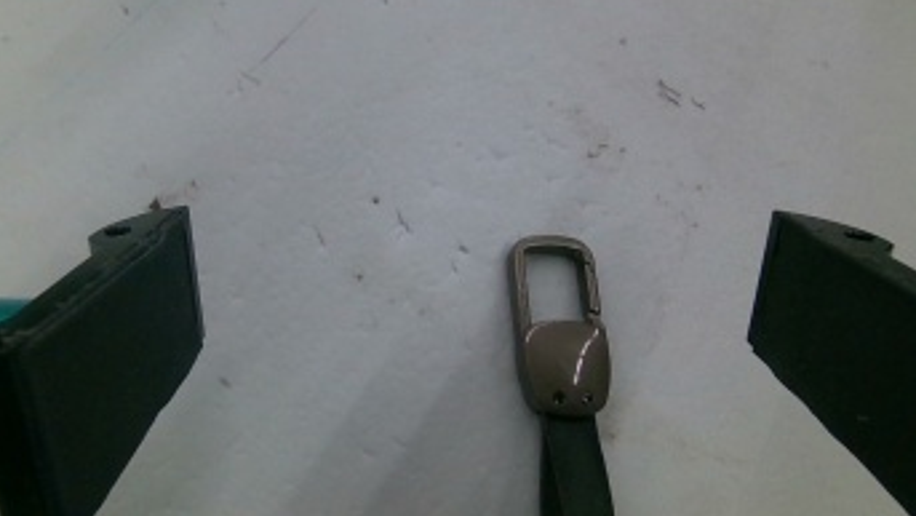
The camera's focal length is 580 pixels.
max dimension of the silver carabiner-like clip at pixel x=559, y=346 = 1.7 in
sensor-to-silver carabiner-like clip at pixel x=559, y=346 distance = 5.2 in
